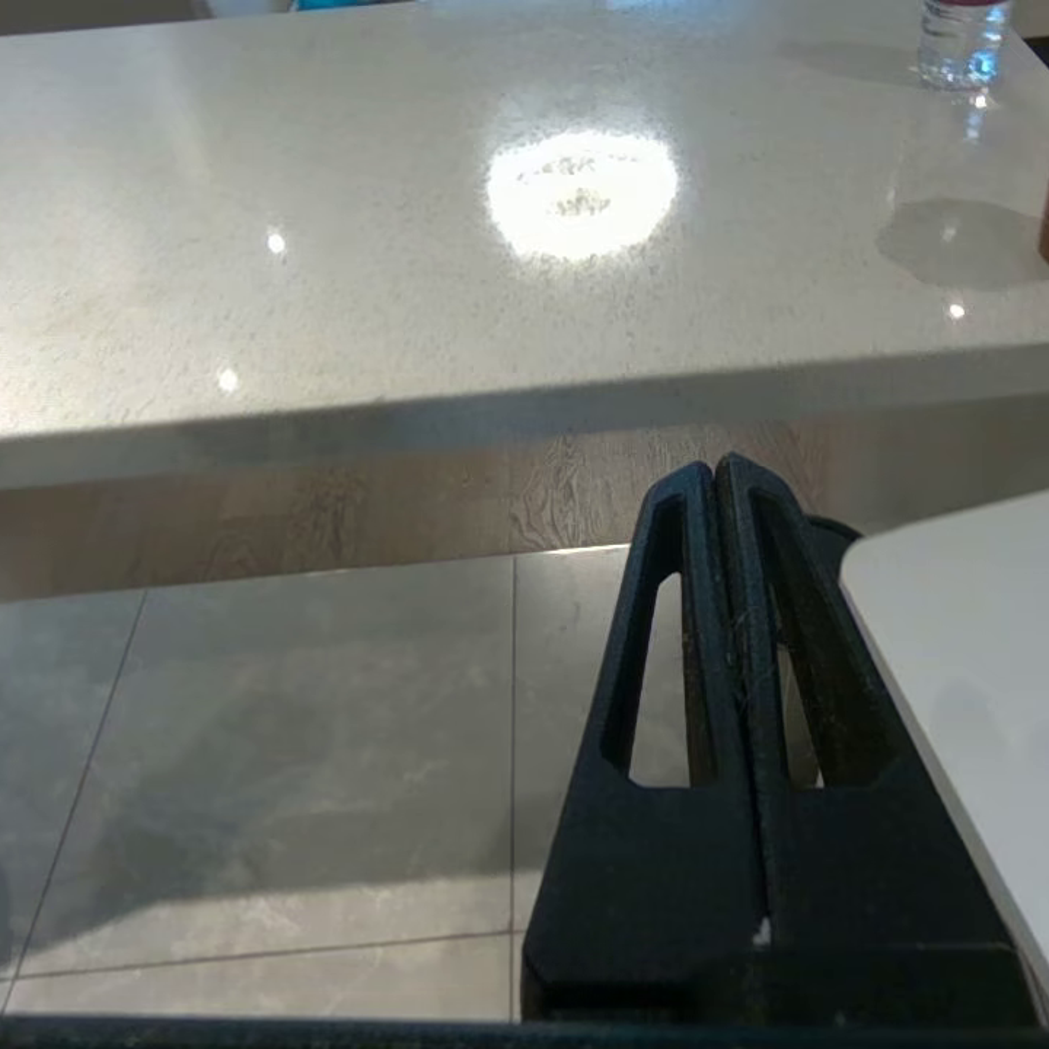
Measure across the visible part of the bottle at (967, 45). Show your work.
Physical size ≈ 5.8 cm
Endpoints: (921, 45), (1003, 45)
Size in the image = 1003 - 921 = 82 px
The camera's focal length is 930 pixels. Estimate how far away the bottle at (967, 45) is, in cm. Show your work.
Depth = focal length × physical size / size in the image = 930 × 5.8 / 82 = 65.8 cm
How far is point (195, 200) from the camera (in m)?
0.643
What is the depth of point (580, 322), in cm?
52.4
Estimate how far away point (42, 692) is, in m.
1.370
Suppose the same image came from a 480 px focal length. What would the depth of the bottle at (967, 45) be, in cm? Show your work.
Depth = focal length × physical size / size in the image = 480 × 5.8 / 82 = 34.0 cm
